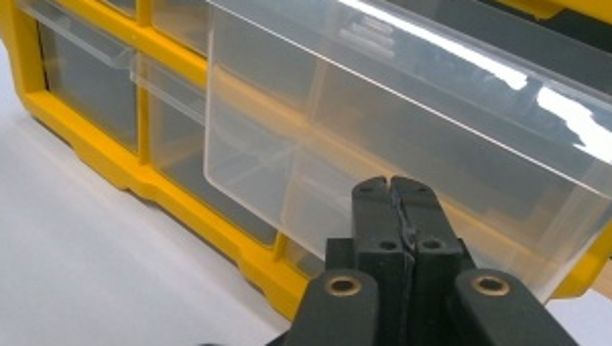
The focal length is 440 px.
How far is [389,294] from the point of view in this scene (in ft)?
0.26

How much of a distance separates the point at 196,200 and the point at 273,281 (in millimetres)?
78

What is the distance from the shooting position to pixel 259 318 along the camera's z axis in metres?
0.26

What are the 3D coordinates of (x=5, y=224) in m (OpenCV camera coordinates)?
(-0.179, 0.031, 0.282)

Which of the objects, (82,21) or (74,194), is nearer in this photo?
(82,21)

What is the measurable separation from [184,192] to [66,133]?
111 mm

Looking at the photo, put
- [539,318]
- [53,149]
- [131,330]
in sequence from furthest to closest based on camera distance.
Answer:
[53,149], [131,330], [539,318]

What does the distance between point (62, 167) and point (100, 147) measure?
0.04 metres

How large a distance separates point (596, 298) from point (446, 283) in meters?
0.34

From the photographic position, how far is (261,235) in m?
0.27

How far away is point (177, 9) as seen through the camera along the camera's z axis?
9.54 inches

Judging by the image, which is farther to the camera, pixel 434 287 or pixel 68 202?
pixel 68 202

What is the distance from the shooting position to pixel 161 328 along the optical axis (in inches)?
9.56

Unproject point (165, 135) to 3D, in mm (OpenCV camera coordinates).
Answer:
(-87, -23, 289)

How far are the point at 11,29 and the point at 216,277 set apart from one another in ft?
0.75

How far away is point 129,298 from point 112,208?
0.255 feet

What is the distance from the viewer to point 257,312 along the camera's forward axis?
26.2 centimetres

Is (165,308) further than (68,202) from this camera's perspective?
No

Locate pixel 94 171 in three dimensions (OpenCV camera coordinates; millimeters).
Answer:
(-152, 0, 336)

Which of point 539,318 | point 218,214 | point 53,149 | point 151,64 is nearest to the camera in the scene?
point 539,318

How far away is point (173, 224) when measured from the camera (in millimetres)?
308

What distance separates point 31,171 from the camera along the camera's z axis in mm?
323

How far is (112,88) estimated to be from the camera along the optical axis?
0.30 metres
